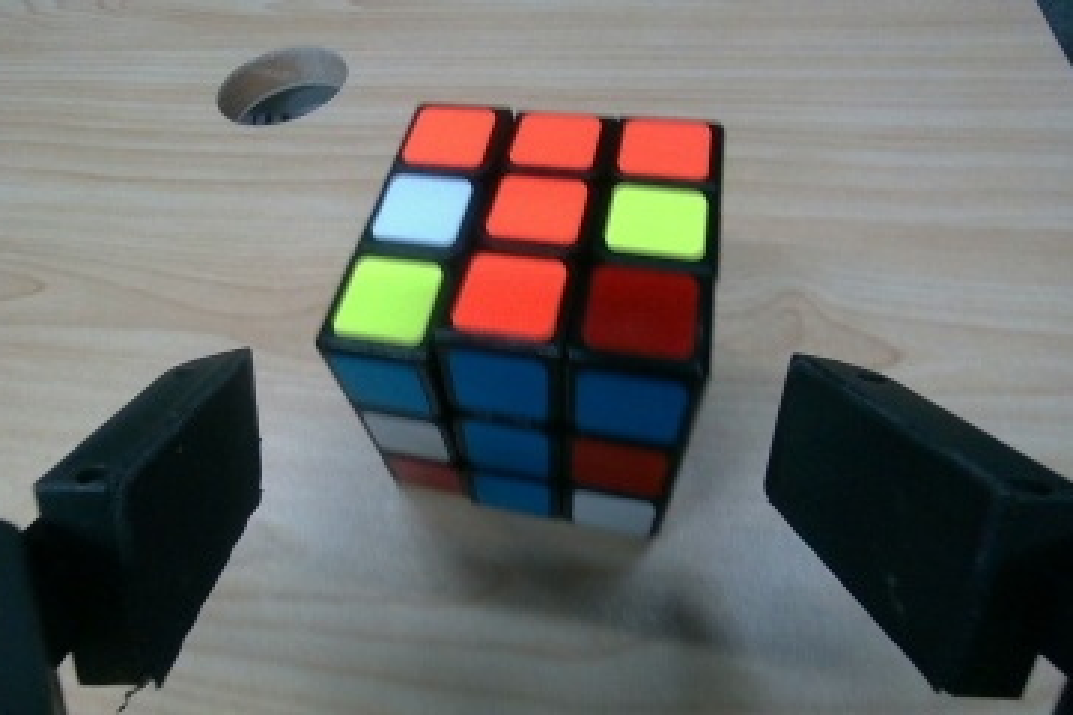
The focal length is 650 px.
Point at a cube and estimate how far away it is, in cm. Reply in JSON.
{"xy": [529, 314], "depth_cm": 9.1}
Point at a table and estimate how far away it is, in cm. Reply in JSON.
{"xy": [1, 224], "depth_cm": 21.6}
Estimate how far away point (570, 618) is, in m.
0.122
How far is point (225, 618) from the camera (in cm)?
13.1
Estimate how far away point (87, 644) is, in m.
0.066
